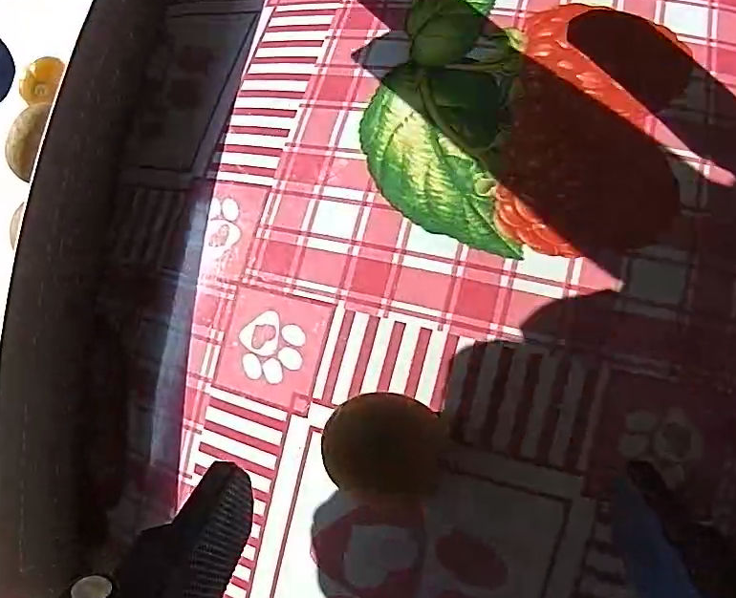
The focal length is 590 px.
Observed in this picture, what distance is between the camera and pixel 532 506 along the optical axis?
0.398ft

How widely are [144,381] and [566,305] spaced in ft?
0.390

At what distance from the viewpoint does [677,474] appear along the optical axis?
112 mm

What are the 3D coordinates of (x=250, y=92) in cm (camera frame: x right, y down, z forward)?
(-3.7, -6.4, 17.4)

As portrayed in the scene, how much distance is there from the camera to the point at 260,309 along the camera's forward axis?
155mm

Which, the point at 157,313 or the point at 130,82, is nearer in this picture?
the point at 157,313

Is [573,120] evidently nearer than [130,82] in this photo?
Yes

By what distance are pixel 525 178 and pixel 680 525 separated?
8.9cm

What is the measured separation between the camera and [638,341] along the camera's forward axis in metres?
0.121

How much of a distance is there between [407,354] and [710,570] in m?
0.084

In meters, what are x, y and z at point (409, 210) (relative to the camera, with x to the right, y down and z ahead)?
(0.010, -0.022, 0.147)

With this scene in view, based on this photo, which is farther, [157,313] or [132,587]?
[157,313]

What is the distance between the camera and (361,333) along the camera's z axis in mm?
144

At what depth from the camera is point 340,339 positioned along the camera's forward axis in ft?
0.478

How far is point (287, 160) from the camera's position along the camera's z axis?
16.3 cm

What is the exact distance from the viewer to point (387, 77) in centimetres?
15.9

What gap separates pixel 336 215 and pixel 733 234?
10.0 centimetres

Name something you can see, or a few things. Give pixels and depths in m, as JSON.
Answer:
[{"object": "tray wall", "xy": [61, 259], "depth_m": 0.163}]
